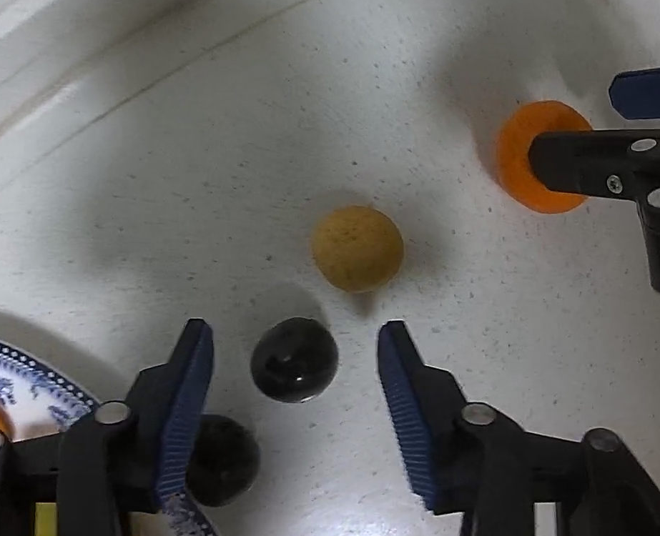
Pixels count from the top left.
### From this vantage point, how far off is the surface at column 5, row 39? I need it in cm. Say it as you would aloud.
Eleven centimetres.

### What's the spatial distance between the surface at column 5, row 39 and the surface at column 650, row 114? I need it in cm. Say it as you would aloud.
Twenty-five centimetres.

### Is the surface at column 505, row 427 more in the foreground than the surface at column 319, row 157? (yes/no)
Yes.

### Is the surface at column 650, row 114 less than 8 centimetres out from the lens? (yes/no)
No.

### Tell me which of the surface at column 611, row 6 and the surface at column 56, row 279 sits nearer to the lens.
The surface at column 56, row 279.

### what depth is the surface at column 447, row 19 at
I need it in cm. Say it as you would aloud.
Seventeen centimetres.

